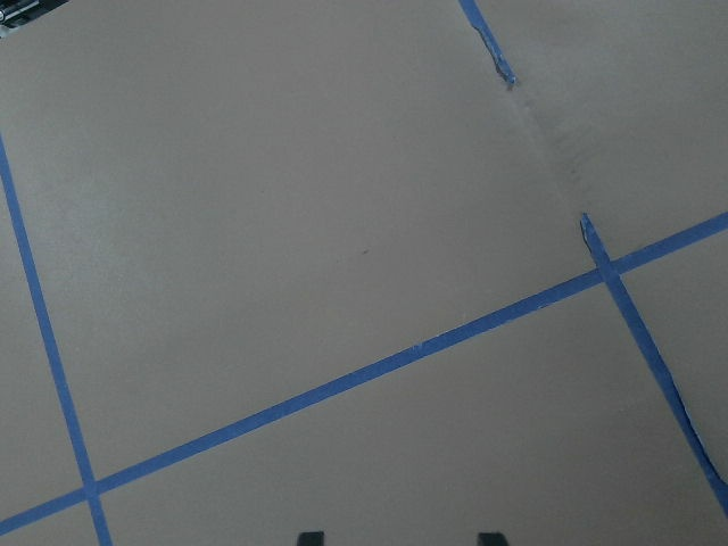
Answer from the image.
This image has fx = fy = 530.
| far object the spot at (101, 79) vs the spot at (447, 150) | The spot at (101, 79) |
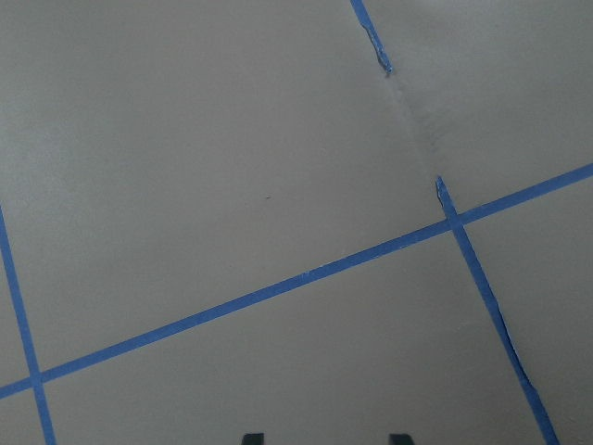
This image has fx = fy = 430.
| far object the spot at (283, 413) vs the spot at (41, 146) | The spot at (41, 146) |
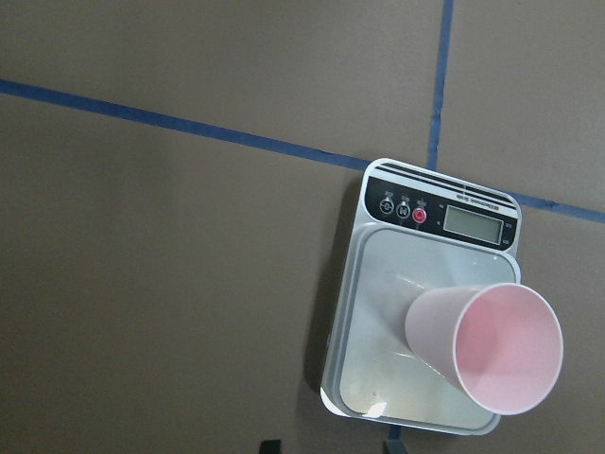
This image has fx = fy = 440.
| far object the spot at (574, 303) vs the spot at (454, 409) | The spot at (574, 303) |
